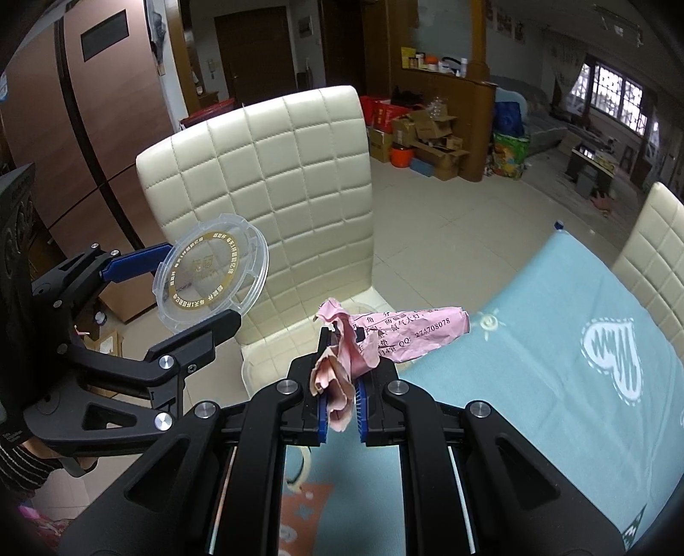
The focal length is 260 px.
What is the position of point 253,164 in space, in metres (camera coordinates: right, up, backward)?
(-0.140, 0.175, -0.379)

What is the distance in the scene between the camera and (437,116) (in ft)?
5.465

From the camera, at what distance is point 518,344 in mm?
251

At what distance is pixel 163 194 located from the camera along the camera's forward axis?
320 mm

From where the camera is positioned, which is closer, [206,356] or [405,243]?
[206,356]

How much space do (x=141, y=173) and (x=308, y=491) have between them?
0.452 metres

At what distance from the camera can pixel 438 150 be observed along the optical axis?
180.7 centimetres

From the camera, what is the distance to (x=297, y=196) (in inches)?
17.50

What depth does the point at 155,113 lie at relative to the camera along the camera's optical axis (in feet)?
2.493

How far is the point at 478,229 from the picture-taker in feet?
5.037

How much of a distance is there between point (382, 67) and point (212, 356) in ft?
8.614

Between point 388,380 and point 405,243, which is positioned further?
point 405,243

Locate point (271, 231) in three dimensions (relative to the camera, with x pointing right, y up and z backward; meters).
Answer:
(-0.125, 0.078, -0.462)

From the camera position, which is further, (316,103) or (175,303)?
(316,103)

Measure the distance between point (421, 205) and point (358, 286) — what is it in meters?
1.271

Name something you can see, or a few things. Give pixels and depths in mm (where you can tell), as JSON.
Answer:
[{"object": "sleeve", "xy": [22, 466]}, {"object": "lid", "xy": [212, 278], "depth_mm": 142}, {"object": "pink paper", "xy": [385, 338], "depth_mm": 127}]

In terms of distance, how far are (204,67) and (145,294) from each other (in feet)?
10.346

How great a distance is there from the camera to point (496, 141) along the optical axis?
6.040ft
